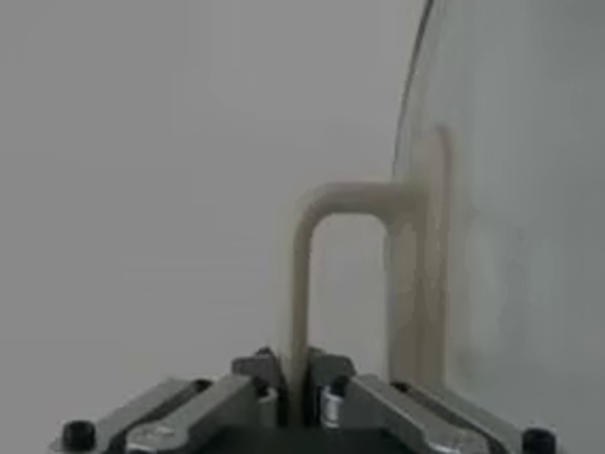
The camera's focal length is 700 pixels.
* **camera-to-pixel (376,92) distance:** 21.6 in.
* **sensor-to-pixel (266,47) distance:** 21.5 in.
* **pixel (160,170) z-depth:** 22.2 in.
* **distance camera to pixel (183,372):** 23.2 in.
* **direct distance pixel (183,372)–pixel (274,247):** 5.2 in.
